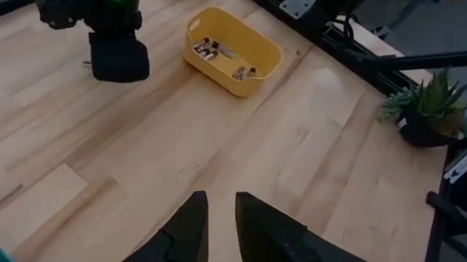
<question>how wide would u say the yellow tray is
Report lengths in centimeters.</question>
<answer>16.3</answer>
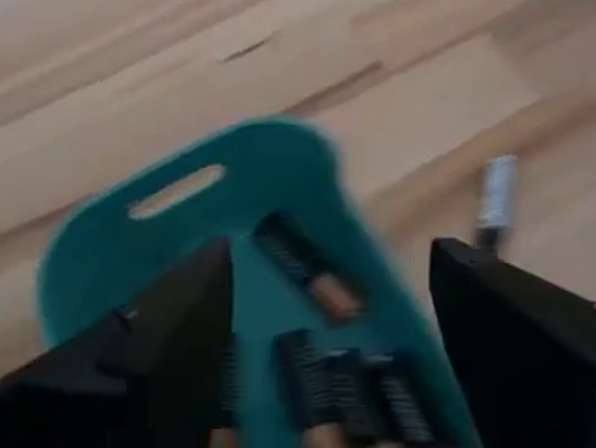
<question>how wide would u say the Duracell battery at 285,244 is
Report lengths in centimeters.</question>
<answer>1.6</answer>
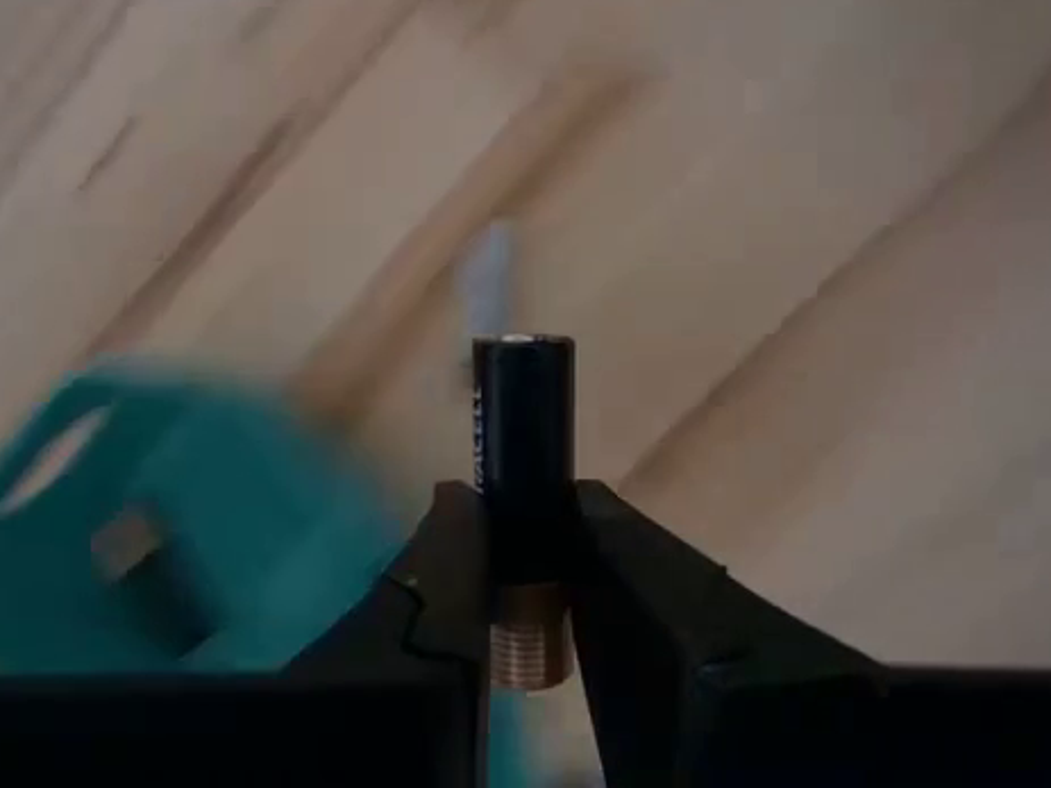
<question>how wide would u say the black-and-copper battery is
Report lengths in centimeters.</question>
<answer>1.1</answer>
